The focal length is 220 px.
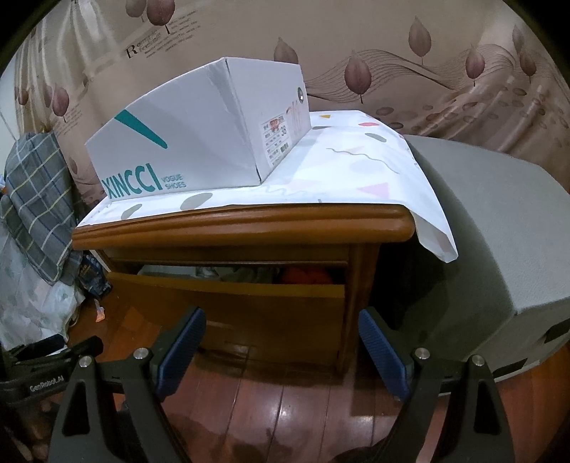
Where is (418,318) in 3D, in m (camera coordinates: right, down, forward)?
(0.210, 0.112, 0.275)

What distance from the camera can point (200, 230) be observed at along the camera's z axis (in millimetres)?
169

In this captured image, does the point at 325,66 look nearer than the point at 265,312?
No

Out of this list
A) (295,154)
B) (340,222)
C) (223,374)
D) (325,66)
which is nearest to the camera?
(340,222)

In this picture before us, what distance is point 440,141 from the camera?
313 mm

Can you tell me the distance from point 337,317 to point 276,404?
14.62 inches

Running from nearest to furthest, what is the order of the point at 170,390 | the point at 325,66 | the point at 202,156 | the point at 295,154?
the point at 170,390 → the point at 202,156 → the point at 295,154 → the point at 325,66

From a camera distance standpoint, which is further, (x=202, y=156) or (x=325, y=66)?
(x=325, y=66)

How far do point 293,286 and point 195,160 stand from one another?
0.498ft

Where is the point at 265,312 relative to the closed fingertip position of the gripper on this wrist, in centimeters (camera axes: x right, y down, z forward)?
(-1.9, 4.0, 11.1)

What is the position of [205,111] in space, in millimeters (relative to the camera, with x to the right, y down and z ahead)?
(-59, -104, 140)

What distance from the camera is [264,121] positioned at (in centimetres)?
17.3

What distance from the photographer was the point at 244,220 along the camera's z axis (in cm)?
15.9

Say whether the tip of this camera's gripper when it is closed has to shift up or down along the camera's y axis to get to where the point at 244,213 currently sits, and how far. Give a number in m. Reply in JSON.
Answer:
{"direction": "up", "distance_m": 0.060}

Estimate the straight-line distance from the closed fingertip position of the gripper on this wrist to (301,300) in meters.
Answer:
0.084

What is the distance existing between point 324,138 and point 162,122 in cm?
20.0

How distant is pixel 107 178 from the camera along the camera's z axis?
24.0 cm

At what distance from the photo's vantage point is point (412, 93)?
1.040ft

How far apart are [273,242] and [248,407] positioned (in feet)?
1.599

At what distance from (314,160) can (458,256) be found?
17.9cm

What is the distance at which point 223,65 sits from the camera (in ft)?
0.368

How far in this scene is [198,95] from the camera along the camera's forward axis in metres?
0.130

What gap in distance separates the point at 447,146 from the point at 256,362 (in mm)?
664

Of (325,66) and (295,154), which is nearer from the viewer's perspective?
(295,154)

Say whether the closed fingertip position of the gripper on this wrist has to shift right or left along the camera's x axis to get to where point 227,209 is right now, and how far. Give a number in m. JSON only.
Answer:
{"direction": "left", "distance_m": 0.042}

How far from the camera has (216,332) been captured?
12.56 inches

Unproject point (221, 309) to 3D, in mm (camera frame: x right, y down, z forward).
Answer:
(-73, 79, 255)
